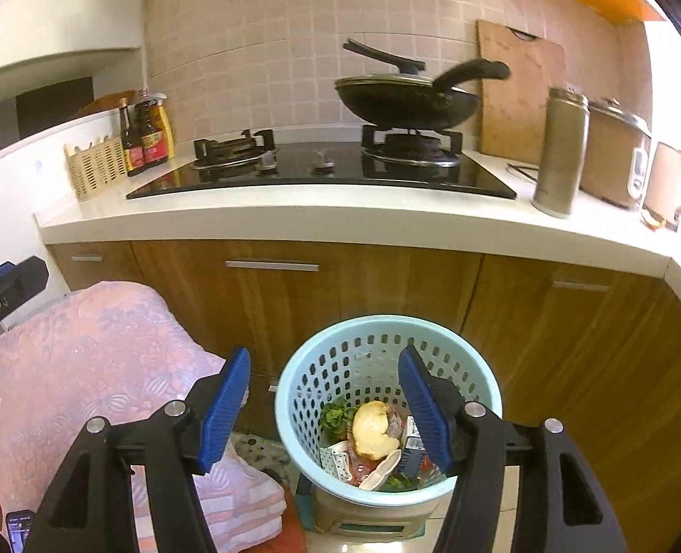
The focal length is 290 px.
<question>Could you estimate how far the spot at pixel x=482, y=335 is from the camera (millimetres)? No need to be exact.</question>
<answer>Approximately 436 millimetres</answer>
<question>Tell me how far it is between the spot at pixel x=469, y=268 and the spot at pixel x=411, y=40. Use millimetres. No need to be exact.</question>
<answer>Approximately 708 millimetres</answer>
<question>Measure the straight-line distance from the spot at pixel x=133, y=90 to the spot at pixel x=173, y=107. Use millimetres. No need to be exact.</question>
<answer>Approximately 198 millimetres</answer>
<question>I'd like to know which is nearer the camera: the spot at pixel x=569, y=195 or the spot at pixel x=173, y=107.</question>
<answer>The spot at pixel x=569, y=195</answer>
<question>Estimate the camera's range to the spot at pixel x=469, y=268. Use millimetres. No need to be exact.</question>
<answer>Approximately 371 millimetres</answer>
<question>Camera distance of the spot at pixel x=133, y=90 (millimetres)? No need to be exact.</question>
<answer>Approximately 685 millimetres</answer>
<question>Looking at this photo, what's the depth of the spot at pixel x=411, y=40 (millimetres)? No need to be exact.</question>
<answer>Approximately 607 millimetres</answer>
